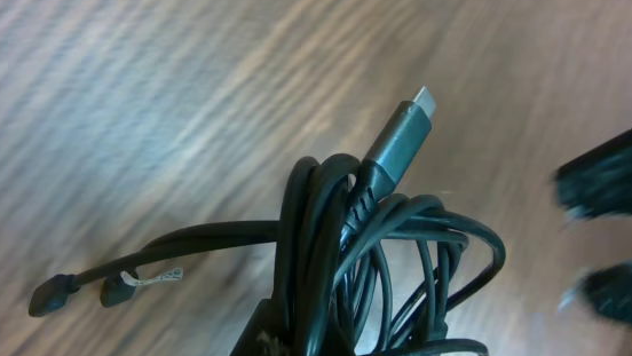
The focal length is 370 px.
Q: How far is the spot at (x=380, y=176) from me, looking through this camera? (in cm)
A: 9.3 centimetres
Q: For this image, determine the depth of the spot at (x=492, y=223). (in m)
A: 0.249 metres
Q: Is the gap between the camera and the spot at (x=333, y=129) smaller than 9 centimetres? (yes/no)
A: No
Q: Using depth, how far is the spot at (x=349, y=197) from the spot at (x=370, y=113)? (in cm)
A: 13.7 centimetres
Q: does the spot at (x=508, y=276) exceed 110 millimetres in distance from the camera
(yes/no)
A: Yes
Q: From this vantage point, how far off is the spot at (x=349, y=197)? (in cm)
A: 9.0 centimetres
